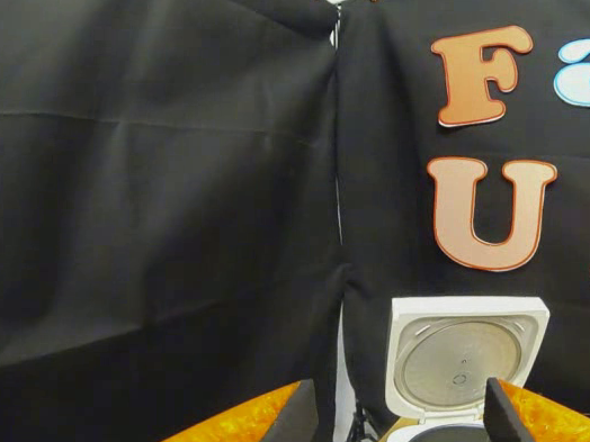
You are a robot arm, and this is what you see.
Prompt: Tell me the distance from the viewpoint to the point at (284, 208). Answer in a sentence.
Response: The point at (284, 208) sits 87.4 cm from the camera.

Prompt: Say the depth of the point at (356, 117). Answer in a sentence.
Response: The point at (356, 117) lies at roughly 97.8 cm from the camera.

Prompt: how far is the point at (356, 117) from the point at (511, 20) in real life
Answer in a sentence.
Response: A straight line from the point at (511, 20) to the point at (356, 117) would be 54.0 cm long.

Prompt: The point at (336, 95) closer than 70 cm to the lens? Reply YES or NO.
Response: NO

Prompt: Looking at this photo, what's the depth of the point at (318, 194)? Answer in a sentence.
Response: The distance between the lens and the point at (318, 194) is 96.8 cm.

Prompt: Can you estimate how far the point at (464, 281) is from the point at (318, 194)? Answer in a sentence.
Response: The distance from the point at (318, 194) to the point at (464, 281) is 46.5 cm.

